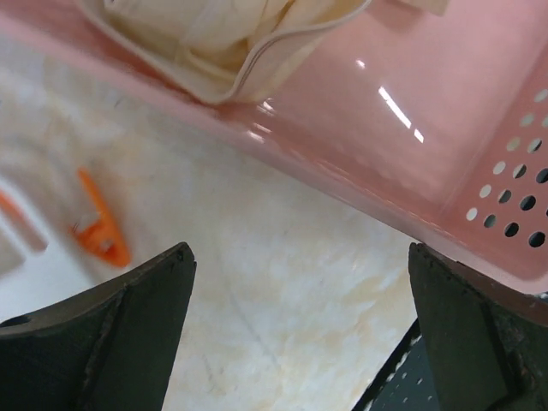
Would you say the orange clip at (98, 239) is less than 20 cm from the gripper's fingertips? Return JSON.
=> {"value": true}
